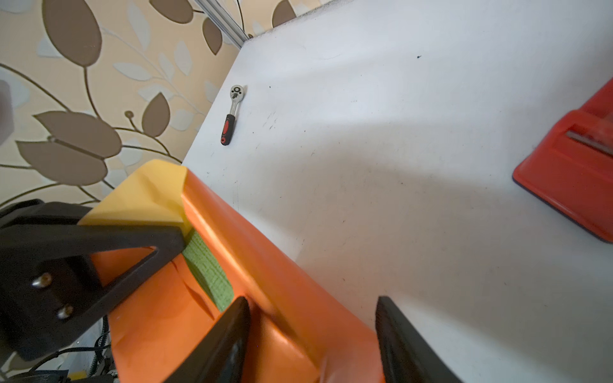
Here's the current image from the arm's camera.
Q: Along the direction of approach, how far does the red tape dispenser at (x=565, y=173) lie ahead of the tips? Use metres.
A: 0.045m along the approach axis.
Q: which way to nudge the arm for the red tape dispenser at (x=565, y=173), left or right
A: That's right.
